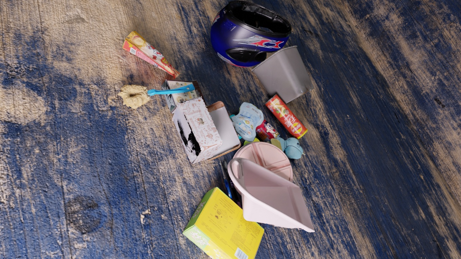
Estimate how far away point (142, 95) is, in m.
1.033
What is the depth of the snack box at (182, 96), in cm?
114.5
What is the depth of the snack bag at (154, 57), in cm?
112.9
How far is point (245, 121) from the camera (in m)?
1.204
